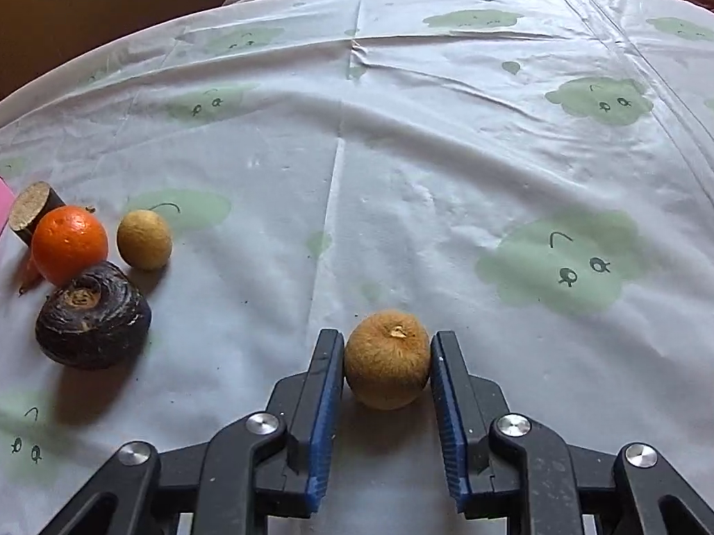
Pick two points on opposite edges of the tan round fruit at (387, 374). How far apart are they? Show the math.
Actual span ≈ 2.8 cm
Endpoints: (387, 309), (387, 411)
Span in the image = 411 - 309 = 102 px
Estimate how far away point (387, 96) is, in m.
0.22
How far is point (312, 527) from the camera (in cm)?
9.6
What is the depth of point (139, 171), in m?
0.21
